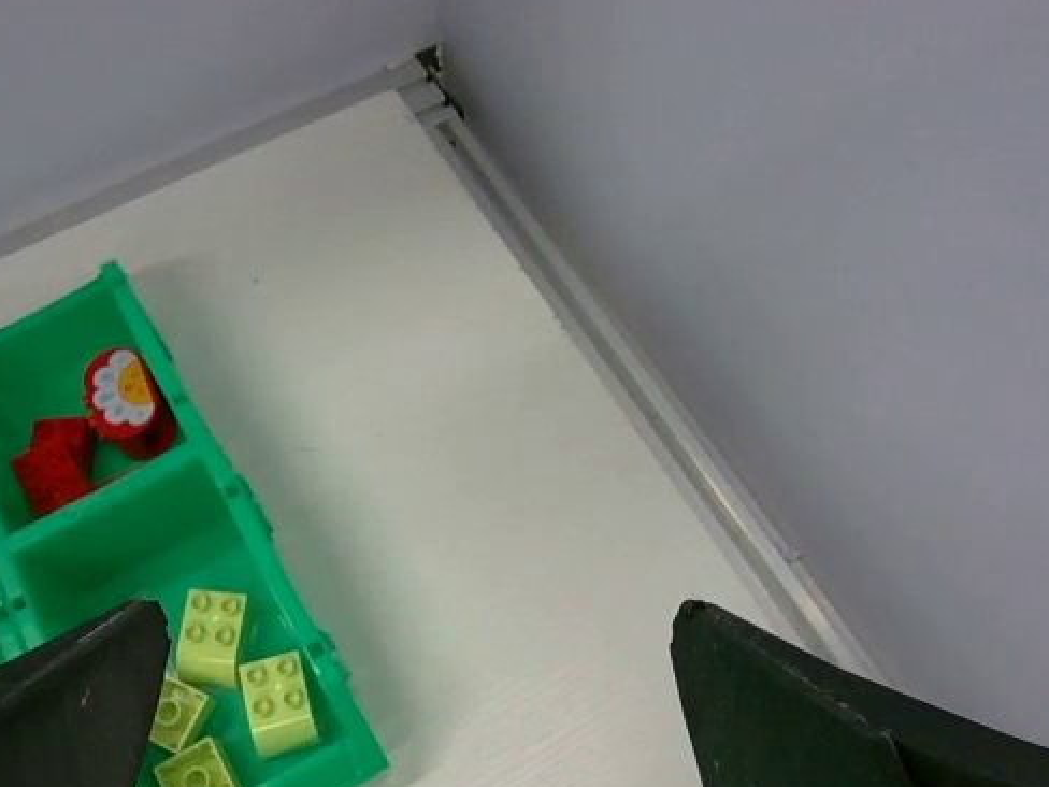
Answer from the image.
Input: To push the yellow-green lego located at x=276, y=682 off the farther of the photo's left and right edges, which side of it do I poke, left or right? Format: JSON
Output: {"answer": "left"}
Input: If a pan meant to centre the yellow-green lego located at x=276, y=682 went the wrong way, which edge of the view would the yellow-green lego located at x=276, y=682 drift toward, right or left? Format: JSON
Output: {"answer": "left"}
